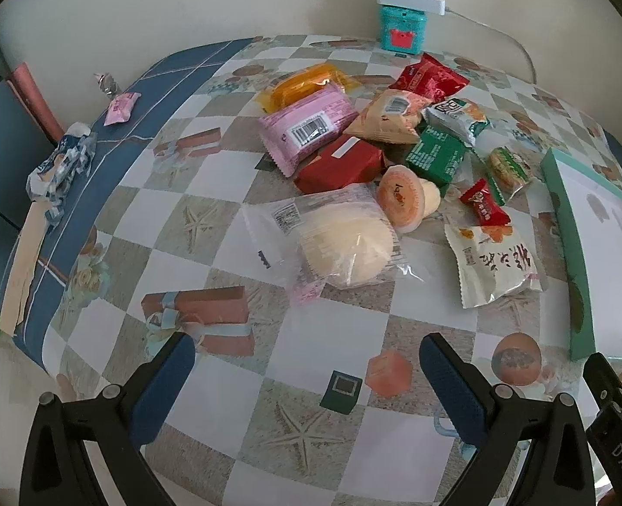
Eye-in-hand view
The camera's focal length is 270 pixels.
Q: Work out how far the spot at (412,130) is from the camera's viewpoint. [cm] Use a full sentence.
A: Seen from the camera, the spot at (412,130) lies at a depth of 19.5 cm.
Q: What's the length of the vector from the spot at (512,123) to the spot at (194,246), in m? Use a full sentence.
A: The straight-line distance between the spot at (512,123) and the spot at (194,246) is 0.409 m.
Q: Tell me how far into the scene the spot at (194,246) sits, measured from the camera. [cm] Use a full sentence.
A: The distance from the camera to the spot at (194,246) is 20.1 cm.
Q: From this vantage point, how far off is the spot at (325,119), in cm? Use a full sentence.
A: From the viewpoint of this photo, the spot at (325,119) is 21.3 cm away.
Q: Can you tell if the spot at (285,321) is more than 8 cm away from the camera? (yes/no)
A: Yes
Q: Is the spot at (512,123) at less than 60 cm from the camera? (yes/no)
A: Yes
